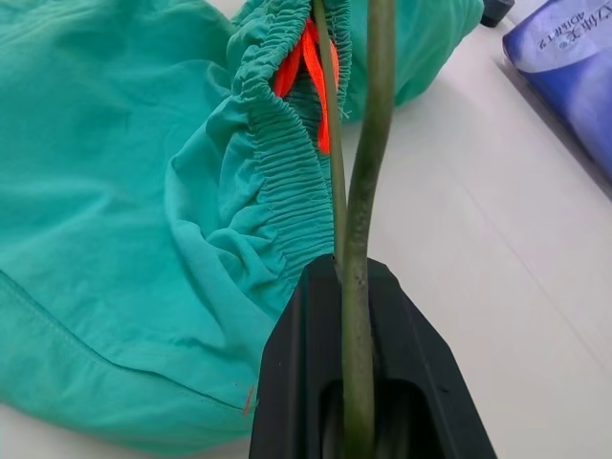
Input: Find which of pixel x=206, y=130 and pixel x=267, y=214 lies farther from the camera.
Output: I'd go with pixel x=206, y=130.
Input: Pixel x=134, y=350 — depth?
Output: Roughly 12.3 centimetres.
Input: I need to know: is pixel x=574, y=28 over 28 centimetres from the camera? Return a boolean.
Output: True
